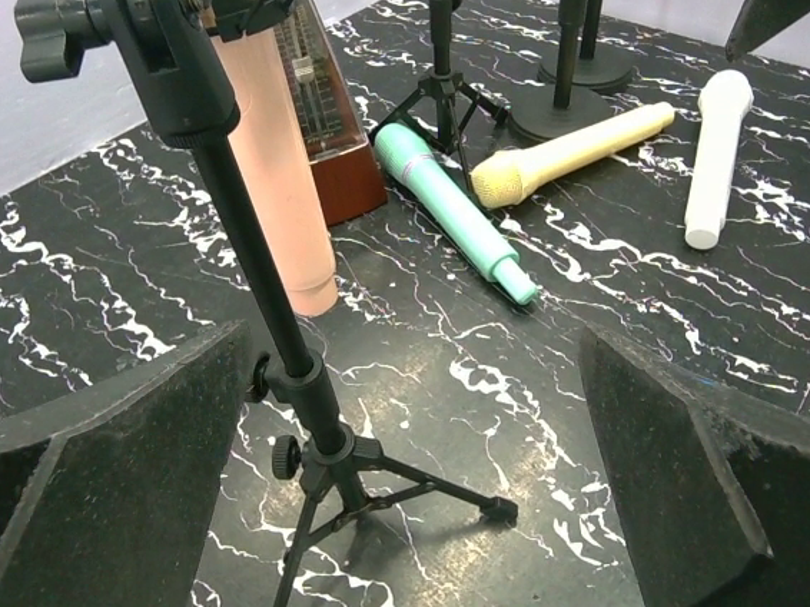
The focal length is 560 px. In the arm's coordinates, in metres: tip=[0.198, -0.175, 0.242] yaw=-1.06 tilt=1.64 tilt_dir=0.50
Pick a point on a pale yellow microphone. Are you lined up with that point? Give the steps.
Pale yellow microphone: pixel (510, 176)
Where the gripper would land, going straight down: (441, 580)
Offset right in the picture ≈ 0.069 m
Offset up in the picture ≈ 0.303 m
Picture right, in the arm's axes = (cos(yaw), sin(yaw)) = (cos(-1.06), sin(-1.06)) = (0.489, -0.872)
Picture up, in the arm's axes = (-sin(yaw), cos(yaw)) = (0.872, 0.489)
Move = offset right × picture right + offset up × picture up = 0.069 × (0.489, -0.872) + 0.303 × (0.872, 0.489) = (0.298, 0.088) m
Target = tip + move = (0.198, -0.175) + (0.298, 0.088) = (0.496, -0.087) m
Distance to move = √(0.298² + 0.088²) = 0.311 m
Lined up (within 0.02 m)? 0.311 ≥ 0.02, so no
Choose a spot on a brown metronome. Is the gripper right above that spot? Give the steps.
Brown metronome: pixel (344, 169)
Where the gripper would land, going straight down: (441, 580)
Offset right in the picture ≈ -0.076 m
Offset up in the picture ≈ 0.313 m
Picture right, in the arm's axes = (cos(yaw), sin(yaw)) = (cos(-1.06), sin(-1.06)) = (0.489, -0.872)
Picture up, in the arm's axes = (-sin(yaw), cos(yaw)) = (0.872, 0.489)
Move = offset right × picture right + offset up × picture up = -0.076 × (0.489, -0.872) + 0.313 × (0.872, 0.489) = (0.236, 0.219) m
Target = tip + move = (0.198, -0.175) + (0.236, 0.219) = (0.434, 0.044) m
Distance to move = √(0.236² + 0.219²) = 0.322 m
Lined up (within 0.02 m)? 0.322 ≥ 0.02, so no
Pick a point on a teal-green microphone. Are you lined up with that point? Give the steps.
Teal-green microphone: pixel (401, 152)
Where the gripper would land, going straight down: (441, 580)
Offset right in the picture ≈ -0.027 m
Offset up in the picture ≈ 0.351 m
Picture right, in the arm's axes = (cos(yaw), sin(yaw)) = (cos(-1.06), sin(-1.06)) = (0.489, -0.872)
Picture up, in the arm's axes = (-sin(yaw), cos(yaw)) = (0.872, 0.489)
Move = offset right × picture right + offset up × picture up = -0.027 × (0.489, -0.872) + 0.351 × (0.872, 0.489) = (0.293, 0.195) m
Target = tip + move = (0.198, -0.175) + (0.293, 0.195) = (0.491, 0.020) m
Distance to move = √(0.293² + 0.195²) = 0.352 m
Lined up (within 0.02 m)? 0.352 ≥ 0.02, so no
